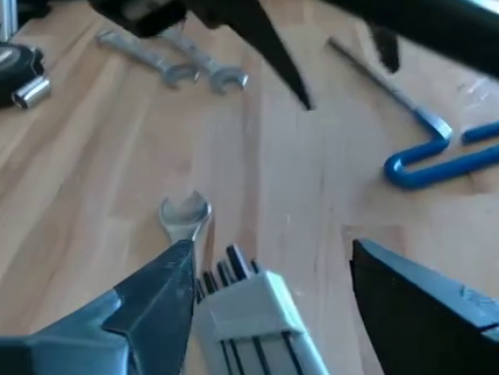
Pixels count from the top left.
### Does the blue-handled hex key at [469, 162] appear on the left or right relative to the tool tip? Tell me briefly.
Right!

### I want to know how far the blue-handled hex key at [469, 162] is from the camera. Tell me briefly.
Somewhere near 21.7 cm.

